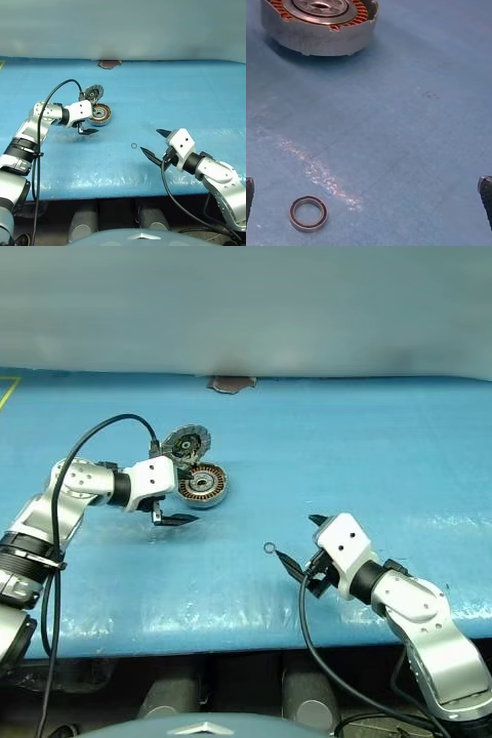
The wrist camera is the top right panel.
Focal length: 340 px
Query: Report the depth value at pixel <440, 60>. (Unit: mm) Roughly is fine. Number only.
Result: 323
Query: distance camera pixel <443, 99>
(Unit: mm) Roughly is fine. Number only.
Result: 283
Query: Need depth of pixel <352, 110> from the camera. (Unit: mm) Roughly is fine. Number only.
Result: 250
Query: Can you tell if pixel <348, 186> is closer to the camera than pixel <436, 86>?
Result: Yes
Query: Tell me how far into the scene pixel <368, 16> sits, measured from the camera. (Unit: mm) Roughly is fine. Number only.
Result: 307
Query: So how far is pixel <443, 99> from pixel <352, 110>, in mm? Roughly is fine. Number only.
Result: 80
